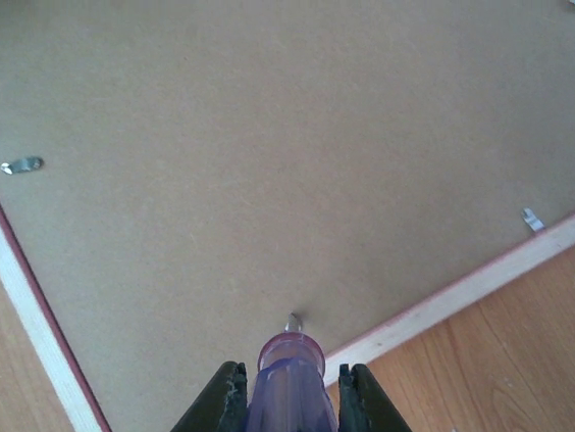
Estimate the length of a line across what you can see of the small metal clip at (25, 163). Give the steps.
Physical size ≈ 2.7 cm
Opposite edges: (1, 168), (42, 161)
Size in the image = √((42 − 1)² + (168 − 161)²) = 42 px
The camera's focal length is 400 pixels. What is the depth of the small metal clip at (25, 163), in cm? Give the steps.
Distance = focal length × physical size ÷ size in the image = 400 × 2.7 ÷ 42 = 25.7 cm
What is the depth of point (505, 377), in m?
0.254
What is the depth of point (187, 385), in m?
0.240
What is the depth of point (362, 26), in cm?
25.9
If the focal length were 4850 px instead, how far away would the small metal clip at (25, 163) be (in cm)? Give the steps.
Distance = focal length × physical size ÷ size in the image = 4850 × 2.7 ÷ 42 = 311.8 cm
